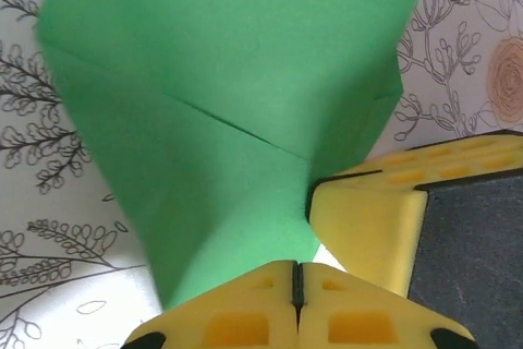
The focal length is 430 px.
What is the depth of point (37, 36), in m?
0.091
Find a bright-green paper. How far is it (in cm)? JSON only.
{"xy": [228, 7], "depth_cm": 11.4}
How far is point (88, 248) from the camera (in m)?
0.101
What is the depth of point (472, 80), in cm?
17.4
